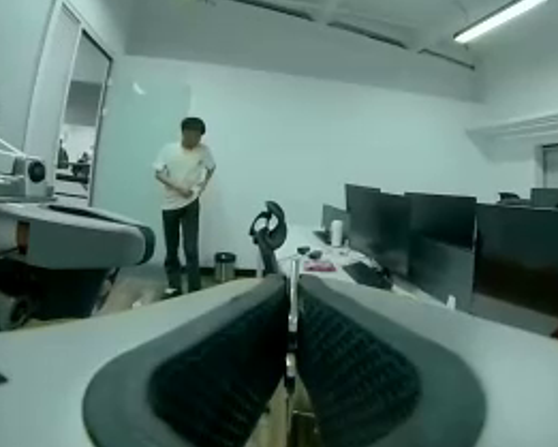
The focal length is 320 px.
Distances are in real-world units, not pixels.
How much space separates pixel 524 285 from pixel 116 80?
389.2cm

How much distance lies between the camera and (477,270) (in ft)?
3.050

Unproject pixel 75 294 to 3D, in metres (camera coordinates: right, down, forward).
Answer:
(-0.148, 0.059, 0.228)

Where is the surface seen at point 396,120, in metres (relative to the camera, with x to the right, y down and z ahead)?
(1.560, -1.286, 3.920)

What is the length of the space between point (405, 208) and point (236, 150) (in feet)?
8.273

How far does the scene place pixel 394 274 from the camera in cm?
179.8

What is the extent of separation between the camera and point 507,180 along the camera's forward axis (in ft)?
13.222

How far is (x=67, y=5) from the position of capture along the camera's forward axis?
1798 mm

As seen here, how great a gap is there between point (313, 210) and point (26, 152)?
2901 mm

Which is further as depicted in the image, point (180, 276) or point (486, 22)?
point (180, 276)

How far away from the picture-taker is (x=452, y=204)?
58.79 inches

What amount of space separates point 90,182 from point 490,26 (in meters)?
4.411

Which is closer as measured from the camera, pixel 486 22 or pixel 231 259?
pixel 486 22

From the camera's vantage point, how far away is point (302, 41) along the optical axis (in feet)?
11.819

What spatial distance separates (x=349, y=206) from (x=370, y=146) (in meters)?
2.125

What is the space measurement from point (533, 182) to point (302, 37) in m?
3.678

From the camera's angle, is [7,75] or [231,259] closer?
[7,75]

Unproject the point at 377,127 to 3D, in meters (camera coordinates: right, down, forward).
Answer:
(1.267, -1.181, 3.871)

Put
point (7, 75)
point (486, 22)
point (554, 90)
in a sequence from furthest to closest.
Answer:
point (554, 90)
point (486, 22)
point (7, 75)

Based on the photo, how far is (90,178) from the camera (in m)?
3.173

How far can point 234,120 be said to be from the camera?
139.38 inches

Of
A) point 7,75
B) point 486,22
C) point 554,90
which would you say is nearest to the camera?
point 7,75

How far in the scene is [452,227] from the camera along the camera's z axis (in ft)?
4.919
